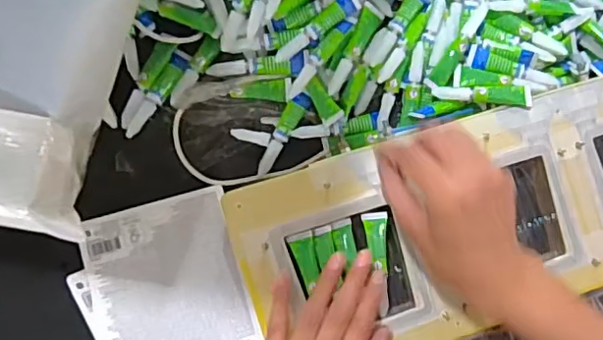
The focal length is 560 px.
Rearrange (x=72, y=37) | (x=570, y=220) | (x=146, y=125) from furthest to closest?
(x=146, y=125), (x=570, y=220), (x=72, y=37)

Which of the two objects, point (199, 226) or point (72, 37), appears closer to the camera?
point (72, 37)

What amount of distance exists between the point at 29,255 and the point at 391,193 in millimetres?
287

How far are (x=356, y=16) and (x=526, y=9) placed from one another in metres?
0.146

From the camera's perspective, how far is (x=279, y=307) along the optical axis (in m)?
0.410

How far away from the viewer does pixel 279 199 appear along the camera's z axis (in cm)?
44.5

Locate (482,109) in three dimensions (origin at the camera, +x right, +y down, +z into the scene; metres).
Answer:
(0.154, -0.052, 0.458)

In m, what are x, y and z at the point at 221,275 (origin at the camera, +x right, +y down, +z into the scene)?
(-0.061, 0.085, 0.465)

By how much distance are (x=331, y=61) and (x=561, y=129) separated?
0.201 m

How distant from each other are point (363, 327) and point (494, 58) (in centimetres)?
24.6

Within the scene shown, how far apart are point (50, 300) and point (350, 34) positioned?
0.315 metres

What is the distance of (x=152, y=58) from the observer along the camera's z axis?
488 mm

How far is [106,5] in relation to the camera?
13.73 inches

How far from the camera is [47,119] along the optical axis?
0.333 meters

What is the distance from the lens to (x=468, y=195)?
1.082 ft

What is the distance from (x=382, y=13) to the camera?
1.541 ft

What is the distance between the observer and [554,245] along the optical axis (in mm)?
455

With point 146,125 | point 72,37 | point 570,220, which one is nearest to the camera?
point 72,37

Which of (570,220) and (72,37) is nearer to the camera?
(72,37)

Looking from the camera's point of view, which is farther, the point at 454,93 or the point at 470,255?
the point at 454,93

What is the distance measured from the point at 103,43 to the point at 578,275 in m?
0.382

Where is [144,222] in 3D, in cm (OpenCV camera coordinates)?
(-11.9, 4.3, 47.6)

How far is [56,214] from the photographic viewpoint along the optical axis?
0.344 metres
